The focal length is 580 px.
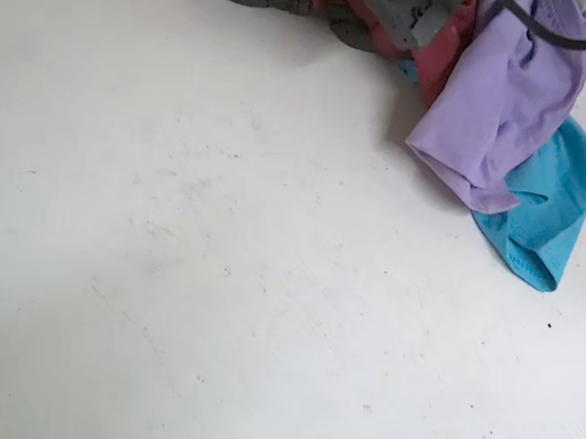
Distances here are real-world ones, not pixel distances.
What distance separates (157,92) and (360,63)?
0.152 metres

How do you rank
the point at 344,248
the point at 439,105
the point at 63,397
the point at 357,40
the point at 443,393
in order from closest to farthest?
the point at 63,397 < the point at 443,393 < the point at 344,248 < the point at 439,105 < the point at 357,40

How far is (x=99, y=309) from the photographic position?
0.289 meters

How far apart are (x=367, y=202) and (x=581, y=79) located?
0.190 metres

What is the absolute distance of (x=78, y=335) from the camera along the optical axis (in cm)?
28.1

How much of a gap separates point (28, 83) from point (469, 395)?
0.284 m

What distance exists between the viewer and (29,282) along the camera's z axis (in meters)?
0.286

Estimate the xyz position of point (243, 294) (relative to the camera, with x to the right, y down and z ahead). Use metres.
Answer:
(-0.021, 0.035, 0.313)

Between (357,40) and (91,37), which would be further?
(357,40)

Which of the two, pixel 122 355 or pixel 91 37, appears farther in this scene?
pixel 91 37

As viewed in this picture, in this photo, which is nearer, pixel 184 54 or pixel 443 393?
pixel 443 393

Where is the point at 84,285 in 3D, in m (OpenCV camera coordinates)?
(-0.089, 0.027, 0.293)

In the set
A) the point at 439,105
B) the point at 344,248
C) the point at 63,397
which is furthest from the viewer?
the point at 439,105

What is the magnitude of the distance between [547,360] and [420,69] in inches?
8.01

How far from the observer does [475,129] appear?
0.369 m

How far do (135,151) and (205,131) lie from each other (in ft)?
0.133

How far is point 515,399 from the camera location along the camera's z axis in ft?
1.082

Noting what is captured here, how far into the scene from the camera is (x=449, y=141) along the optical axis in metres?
0.369

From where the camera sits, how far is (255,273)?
0.321 metres

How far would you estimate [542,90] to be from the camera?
403 mm

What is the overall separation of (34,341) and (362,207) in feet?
0.600

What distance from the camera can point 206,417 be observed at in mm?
279

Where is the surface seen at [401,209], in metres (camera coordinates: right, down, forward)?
(0.074, -0.007, 0.376)
